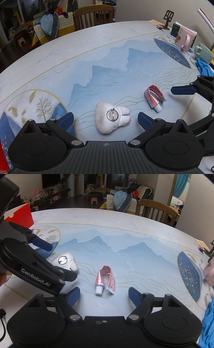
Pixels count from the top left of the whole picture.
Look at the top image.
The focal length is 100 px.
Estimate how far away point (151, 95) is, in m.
0.181
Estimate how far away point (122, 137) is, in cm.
14.9
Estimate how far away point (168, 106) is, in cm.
17.9
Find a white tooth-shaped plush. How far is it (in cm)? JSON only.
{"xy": [112, 117], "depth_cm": 14.3}
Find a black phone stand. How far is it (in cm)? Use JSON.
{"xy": [168, 18], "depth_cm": 41.6}
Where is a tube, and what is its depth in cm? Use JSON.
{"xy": [150, 98], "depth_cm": 16.8}
